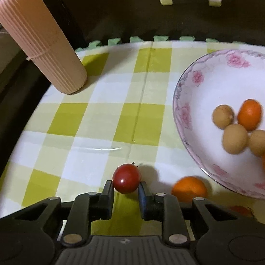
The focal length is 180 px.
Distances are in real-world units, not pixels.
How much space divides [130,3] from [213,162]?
0.268 m

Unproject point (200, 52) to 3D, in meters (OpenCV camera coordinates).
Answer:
(0.105, -0.124, 0.244)

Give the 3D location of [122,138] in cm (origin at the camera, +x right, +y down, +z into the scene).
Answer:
(-1.2, 0.7, 21.2)

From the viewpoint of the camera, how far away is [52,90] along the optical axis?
298 millimetres

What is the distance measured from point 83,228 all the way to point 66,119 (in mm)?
214

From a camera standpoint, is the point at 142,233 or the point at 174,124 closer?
the point at 142,233

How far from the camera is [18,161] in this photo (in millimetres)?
238

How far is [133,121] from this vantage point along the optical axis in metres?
0.219

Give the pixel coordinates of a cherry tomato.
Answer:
(126, 178)

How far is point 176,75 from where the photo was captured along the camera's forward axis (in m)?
0.236

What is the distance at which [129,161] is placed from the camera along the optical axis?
0.196 metres

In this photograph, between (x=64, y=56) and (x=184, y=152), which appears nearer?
(x=184, y=152)

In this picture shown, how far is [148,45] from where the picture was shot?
0.917ft

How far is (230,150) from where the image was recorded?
0.502ft

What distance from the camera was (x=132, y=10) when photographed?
25.3 centimetres

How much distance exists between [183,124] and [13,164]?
25.5 centimetres

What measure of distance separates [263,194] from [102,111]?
0.211m

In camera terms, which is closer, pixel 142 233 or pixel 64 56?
pixel 142 233
